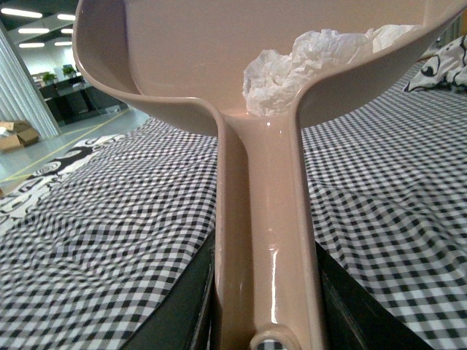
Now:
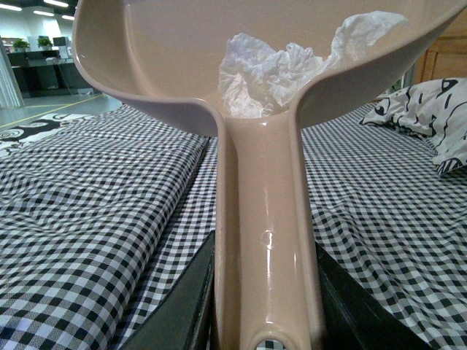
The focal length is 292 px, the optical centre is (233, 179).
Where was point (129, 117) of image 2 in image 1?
[156, 131]
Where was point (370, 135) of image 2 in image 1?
[422, 103]
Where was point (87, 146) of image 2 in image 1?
[119, 172]
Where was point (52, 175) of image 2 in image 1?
[89, 211]
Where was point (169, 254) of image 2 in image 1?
hidden
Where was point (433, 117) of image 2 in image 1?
out of view
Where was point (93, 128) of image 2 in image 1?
[122, 150]
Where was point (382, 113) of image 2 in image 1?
[432, 74]
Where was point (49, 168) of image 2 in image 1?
[86, 203]
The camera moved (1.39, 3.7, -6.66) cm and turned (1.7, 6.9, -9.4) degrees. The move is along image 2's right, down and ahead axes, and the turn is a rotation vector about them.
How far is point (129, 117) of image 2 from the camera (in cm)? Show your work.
Same point in image 1: (156, 131)
Lens distortion: small
With the camera's turn undone = (156, 131) rotated by (-1.7, -6.9, 9.4) degrees = (126, 123)
Parallax in y = 123 - 117 = 6 px, too small to triangulate
Depth ~ 123.6 cm
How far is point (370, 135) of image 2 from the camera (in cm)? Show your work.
Same point in image 1: (422, 103)
Lens distortion: small
With the camera's turn undone = (422, 103) rotated by (-1.7, -6.9, 9.4) degrees = (383, 144)
Parallax in x = 383 - 370 = 13 px
Pixels from centre = 383 - 233 = 150 px
Depth = (focal length * move right - pixels from centre * move ahead) / parallax = (292 * 1.39 - 150 * (-6.66)) / 13 = (405.88 - (-999)) / 13 = 1404.88 / 13 = 108.1 cm
